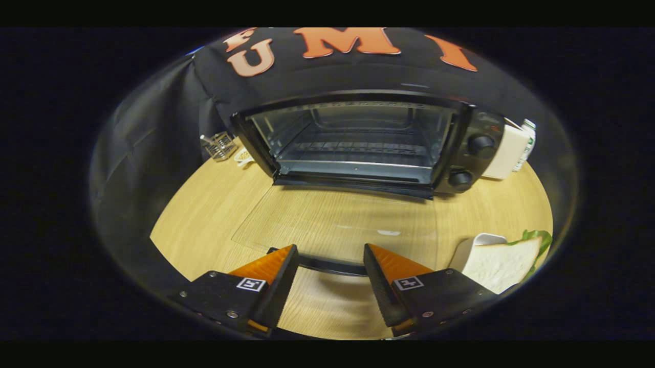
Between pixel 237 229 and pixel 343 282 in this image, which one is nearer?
pixel 343 282

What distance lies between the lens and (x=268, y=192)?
1.266 ft

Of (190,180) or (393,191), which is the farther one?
(190,180)

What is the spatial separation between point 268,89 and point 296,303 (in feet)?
2.959

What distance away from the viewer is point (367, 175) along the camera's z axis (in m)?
0.291

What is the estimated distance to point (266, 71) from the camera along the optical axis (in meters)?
0.521

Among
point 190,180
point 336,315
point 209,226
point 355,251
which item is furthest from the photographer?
point 190,180

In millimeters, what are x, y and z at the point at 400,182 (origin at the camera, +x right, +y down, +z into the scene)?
(115, -16, 265)

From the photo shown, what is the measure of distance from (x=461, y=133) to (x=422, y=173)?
0.123 m

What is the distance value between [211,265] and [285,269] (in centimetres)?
31.8

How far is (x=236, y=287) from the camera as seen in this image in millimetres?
62

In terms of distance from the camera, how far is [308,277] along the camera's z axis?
0.732ft

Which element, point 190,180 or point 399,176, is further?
point 190,180

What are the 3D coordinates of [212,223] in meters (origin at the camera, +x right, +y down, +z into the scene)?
(-0.319, 0.099, 0.360)

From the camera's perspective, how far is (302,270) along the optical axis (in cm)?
23.6

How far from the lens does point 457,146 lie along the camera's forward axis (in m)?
0.157

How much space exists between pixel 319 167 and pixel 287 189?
3.86 inches

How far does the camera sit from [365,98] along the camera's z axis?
16.4 centimetres

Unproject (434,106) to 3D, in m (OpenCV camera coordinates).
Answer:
(0.118, -0.111, 0.142)

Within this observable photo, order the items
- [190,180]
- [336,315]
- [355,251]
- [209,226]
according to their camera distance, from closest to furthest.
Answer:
[336,315] < [355,251] < [209,226] < [190,180]

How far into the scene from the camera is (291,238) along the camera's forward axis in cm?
28.5

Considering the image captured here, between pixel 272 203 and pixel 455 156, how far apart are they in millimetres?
358

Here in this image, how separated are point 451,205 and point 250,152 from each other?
1.363 feet
